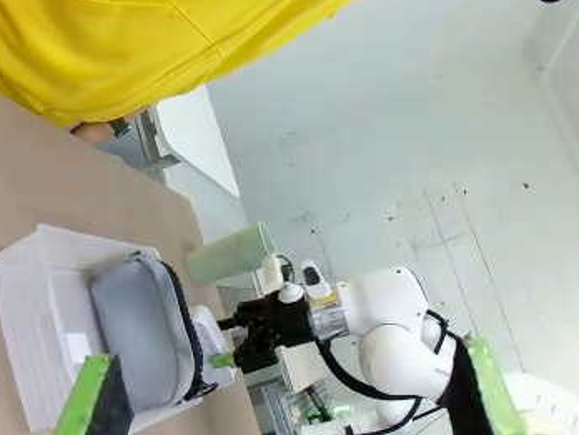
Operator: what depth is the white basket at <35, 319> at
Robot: Looks like 51.6 cm.
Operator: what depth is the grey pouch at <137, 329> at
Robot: Looks like 70.8 cm.
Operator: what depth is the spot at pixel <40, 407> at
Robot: Looks like 50.6 cm.
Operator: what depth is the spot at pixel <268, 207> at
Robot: Looks like 308.5 cm.
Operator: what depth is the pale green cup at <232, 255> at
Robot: Looks like 111.8 cm.
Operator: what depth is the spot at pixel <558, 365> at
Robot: Looks like 257.7 cm.
